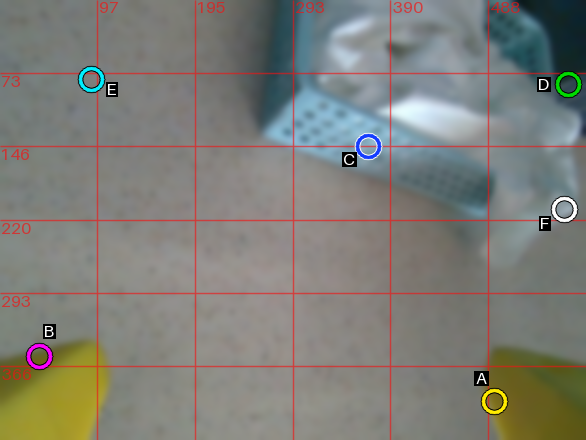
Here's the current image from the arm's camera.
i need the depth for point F Approx. 32.7cm
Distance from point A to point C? Approx. 22.7cm
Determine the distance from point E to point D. Approx. 58.4cm
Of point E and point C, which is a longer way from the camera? Point C
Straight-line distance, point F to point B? Approx. 37.9cm
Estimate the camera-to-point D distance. Approx. 52.3cm
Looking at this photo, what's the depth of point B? Approx. 8.1cm
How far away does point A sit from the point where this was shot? Approx. 9.0cm
